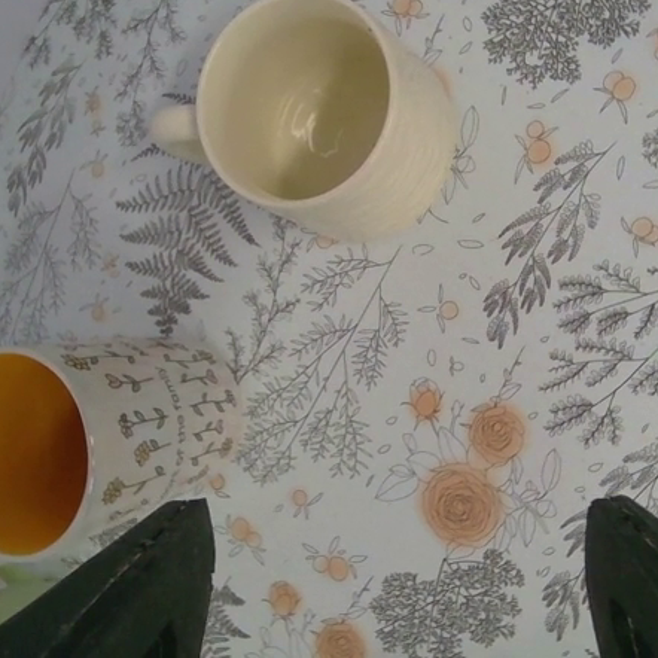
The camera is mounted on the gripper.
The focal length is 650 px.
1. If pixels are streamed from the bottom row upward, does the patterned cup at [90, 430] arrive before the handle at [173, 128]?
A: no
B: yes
B
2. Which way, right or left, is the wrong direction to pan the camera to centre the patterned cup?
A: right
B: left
A
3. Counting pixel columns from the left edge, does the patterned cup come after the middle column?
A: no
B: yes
A
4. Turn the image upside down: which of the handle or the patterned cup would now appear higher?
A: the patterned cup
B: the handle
A
